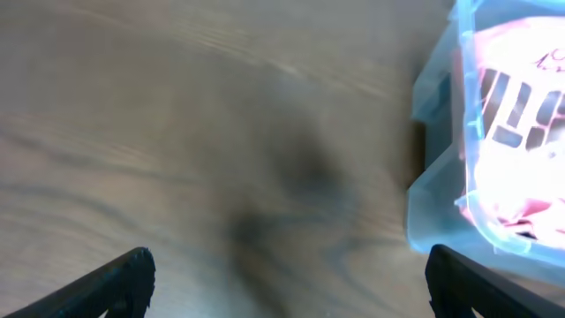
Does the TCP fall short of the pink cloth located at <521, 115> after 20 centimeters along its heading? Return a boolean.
False
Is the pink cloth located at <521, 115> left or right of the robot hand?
right
